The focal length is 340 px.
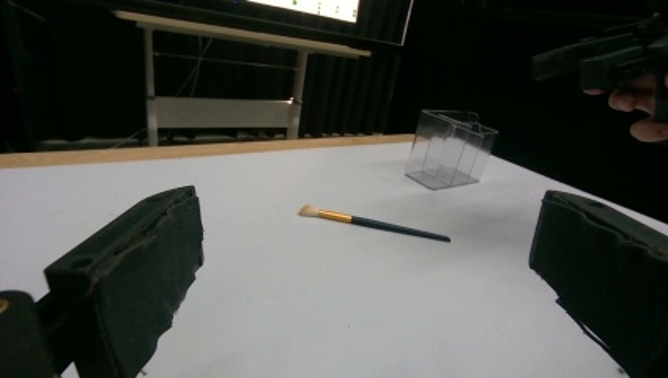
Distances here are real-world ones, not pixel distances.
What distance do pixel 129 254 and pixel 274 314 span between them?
0.193m

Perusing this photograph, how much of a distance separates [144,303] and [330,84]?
2471 millimetres

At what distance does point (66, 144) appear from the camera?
72.19 inches

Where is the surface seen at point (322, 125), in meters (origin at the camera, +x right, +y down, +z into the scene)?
(-0.090, -0.478, 2.545)

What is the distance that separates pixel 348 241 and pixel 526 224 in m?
0.261

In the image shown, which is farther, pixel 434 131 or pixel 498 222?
pixel 434 131

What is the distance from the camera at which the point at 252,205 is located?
1.200 ft

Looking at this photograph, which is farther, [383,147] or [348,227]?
[383,147]

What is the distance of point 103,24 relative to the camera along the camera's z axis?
5.600 ft

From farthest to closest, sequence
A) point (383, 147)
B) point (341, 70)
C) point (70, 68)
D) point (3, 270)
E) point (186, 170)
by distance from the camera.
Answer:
point (341, 70), point (70, 68), point (383, 147), point (186, 170), point (3, 270)

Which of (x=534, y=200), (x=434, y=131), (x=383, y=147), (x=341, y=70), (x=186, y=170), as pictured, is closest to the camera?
(x=186, y=170)

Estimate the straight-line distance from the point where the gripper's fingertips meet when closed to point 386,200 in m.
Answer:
0.327

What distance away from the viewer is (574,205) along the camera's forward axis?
0.082 m

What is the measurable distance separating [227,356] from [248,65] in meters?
2.057

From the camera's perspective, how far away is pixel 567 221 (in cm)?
8.2

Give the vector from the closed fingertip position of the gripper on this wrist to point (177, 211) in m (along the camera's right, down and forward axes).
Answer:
(-0.044, -0.003, -0.039)

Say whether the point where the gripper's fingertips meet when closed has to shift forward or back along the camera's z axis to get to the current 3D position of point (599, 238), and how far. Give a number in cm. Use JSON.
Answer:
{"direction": "back", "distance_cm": 4.1}

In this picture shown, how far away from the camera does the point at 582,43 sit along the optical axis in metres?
0.339

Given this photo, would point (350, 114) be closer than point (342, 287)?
No

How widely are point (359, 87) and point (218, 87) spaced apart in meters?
1.056

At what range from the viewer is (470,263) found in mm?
336

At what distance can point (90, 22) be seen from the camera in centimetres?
167.6

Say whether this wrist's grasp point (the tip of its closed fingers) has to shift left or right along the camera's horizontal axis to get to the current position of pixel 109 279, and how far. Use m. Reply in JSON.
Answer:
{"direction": "left", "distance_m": 0.045}

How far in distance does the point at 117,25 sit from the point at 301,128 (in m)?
1.205

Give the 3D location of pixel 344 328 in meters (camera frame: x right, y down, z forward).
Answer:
(0.007, 0.096, 0.235)

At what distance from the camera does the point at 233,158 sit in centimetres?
47.7

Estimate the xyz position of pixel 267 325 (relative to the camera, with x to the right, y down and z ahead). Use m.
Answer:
(-0.045, 0.090, 0.226)
